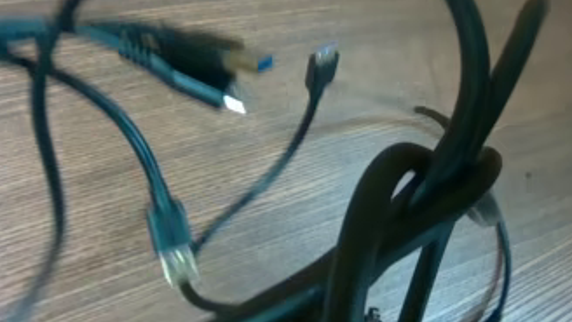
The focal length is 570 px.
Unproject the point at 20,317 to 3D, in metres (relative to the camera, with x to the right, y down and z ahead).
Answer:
(-0.143, 0.085, 0.322)

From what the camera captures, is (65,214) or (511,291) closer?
(65,214)

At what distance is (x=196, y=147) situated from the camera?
1.239ft

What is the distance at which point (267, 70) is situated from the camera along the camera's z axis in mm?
408

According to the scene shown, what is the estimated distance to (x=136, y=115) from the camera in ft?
1.199

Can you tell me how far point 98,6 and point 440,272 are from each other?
313 millimetres

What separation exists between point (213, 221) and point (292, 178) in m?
0.064

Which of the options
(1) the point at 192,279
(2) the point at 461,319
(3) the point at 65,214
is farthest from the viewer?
(2) the point at 461,319

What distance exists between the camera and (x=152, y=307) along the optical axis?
0.350 meters

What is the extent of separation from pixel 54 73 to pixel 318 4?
0.643 ft

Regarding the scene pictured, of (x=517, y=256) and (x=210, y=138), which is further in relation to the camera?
(x=517, y=256)

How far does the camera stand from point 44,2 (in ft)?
1.164

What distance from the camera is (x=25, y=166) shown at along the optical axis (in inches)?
13.21

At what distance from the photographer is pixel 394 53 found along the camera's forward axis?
18.05 inches

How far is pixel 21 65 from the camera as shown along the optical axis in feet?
1.127

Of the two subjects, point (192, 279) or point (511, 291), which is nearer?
point (192, 279)

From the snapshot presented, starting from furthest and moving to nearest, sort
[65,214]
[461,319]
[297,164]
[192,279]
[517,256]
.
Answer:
[517,256] → [461,319] → [297,164] → [192,279] → [65,214]

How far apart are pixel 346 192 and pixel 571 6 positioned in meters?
0.351

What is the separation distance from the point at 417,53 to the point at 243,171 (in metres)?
0.189

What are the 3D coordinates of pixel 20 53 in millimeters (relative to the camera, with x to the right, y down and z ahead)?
(-154, -63, 345)

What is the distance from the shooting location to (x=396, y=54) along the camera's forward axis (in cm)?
45.9

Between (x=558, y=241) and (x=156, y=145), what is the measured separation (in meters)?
0.369

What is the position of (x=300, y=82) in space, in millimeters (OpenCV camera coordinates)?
(12, -58, 418)
